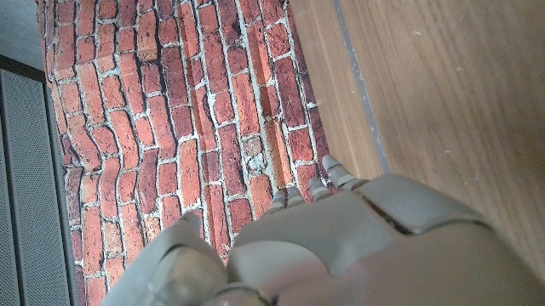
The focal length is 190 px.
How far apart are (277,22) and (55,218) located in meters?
1.582

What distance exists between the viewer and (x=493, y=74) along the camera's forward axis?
0.100m

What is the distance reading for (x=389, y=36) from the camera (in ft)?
0.558

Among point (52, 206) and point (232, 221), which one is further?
point (52, 206)

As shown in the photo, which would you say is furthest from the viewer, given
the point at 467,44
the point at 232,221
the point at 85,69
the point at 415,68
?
the point at 85,69

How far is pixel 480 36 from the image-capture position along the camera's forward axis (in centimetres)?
10.2

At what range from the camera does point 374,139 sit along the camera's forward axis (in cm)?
24.5

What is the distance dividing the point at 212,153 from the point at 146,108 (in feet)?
0.832

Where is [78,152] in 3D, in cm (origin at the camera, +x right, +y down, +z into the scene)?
(-61.5, -1.7, 61.5)

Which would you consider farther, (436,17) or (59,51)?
(59,51)

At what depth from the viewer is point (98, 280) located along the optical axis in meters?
0.565

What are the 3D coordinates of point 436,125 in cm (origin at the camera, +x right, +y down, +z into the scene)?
(12.8, -2.3, 14.4)

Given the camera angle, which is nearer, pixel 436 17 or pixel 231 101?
pixel 436 17

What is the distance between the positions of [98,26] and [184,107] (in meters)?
0.403

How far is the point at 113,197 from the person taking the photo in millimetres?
584

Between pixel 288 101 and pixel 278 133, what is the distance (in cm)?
8.7

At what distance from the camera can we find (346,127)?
0.334 meters

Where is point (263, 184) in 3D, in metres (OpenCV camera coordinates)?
(-0.014, 0.069, 0.528)

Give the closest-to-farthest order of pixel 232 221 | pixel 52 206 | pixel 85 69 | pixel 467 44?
pixel 467 44
pixel 232 221
pixel 85 69
pixel 52 206

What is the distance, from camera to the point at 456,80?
12.1cm

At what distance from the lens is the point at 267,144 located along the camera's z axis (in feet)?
1.766

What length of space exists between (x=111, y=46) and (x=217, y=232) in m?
0.638

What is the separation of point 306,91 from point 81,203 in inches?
30.26
